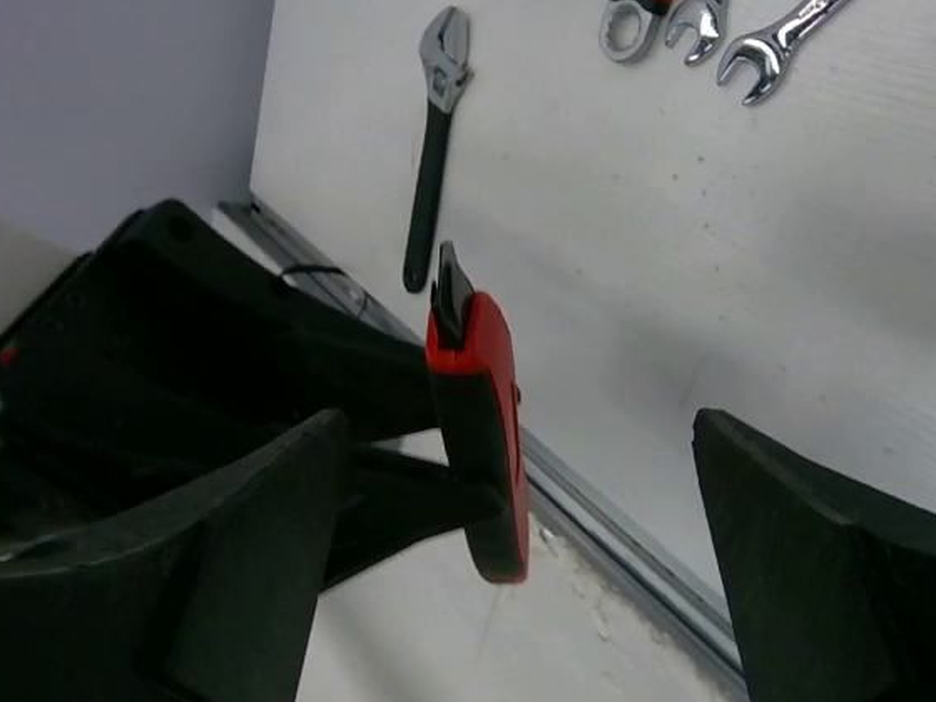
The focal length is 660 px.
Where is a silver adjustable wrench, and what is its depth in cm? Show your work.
Pixel: (445, 40)
Edges: (430, 264), (450, 8)
Span in the image = sqrt((450 - 430)^2 + (264 - 8)^2) = 257 px
Physical span: about 16.7 cm
Distance from the camera = focal length * physical span / span in the image = 660 * 16.7 / 257 = 42.9 cm
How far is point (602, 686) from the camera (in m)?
0.365
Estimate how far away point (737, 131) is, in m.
0.295
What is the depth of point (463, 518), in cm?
18.5
